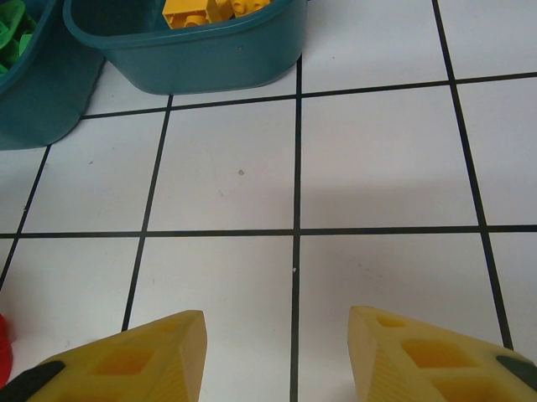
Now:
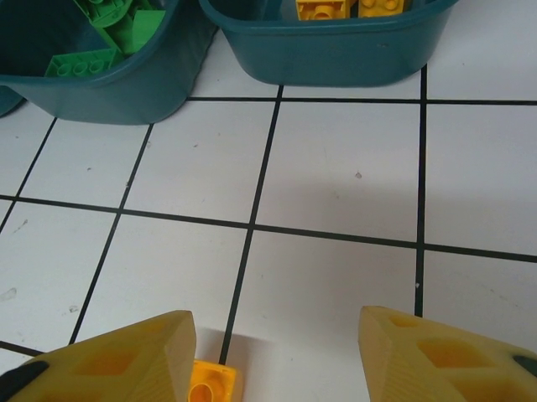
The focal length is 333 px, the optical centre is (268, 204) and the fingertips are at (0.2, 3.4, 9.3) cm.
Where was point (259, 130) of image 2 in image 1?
[151, 140]
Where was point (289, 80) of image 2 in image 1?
[176, 89]
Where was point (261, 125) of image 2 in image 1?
[152, 135]
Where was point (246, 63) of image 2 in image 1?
[129, 76]
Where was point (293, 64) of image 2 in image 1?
[171, 73]
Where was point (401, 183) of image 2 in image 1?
[280, 175]
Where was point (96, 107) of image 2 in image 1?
out of view
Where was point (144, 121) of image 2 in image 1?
[41, 144]
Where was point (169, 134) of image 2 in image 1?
[65, 154]
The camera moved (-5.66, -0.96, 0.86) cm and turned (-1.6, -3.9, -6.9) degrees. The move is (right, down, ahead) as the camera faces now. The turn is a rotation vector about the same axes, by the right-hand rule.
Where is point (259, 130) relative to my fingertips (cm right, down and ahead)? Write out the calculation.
In image 1: (151, 140)
Lens distortion: small
Without the rotation = (151, 140) rotated by (1.6, 3.9, 6.9) degrees = (184, 120)
Disparity in x = 184 - 259 = -75 px
Pixels from centre = 184 - 268 = -84 px
Depth = (focal length · move right - pixels from centre · move ahead) / disparity = (333 · (-5.66) - (-84) · 0.86) / (-75) = (-1884.78 - (-72.24)) / (-75) = -1812.54 / (-75) = 24.2 cm
Right of the camera = (x - centre x) · depth / focal length = (259 - 268) · 24.2 / 333 = -0.7 cm
Down from the camera = (y - centre y) · depth / focal length = (130 - 204) · 24.2 / 333 = -5.4 cm
Offset = (right, down, depth) - fingertips = (-0.7, -5.4, 24.2) - (0.2, 3.4, 9.3) = (-0.9, -8.8, 14.9) cm
Would closing now pinch that exact spot? no
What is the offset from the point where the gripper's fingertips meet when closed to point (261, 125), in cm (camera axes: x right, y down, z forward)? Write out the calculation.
In image 1: (152, 135)
Lens distortion: small
Without the rotation = (152, 135) rotated by (1.6, 3.9, 6.9) degrees = (186, 115)
Disparity in x = 186 - 261 = -75 px
Pixels from centre = 186 - 268 = -82 px
Depth = (focal length · move right - pixels from centre · move ahead) / disparity = (333 · (-5.66) - (-82) · 0.86) / (-75) = (-1884.78 - (-70.52)) / (-75) = -1814.26 / (-75) = 24.2 cm
Right of the camera = (x - centre x) · depth / focal length = (261 - 268) · 24.2 / 333 = -0.5 cm
Down from the camera = (y - centre y) · depth / focal length = (125 - 204) · 24.2 / 333 = -5.7 cm
Offset = (right, down, depth) - fingertips = (-0.5, -5.7, 24.2) - (0.2, 3.4, 9.3) = (-0.7, -9.1, 14.9) cm
Would closing now pinch that exact spot? no
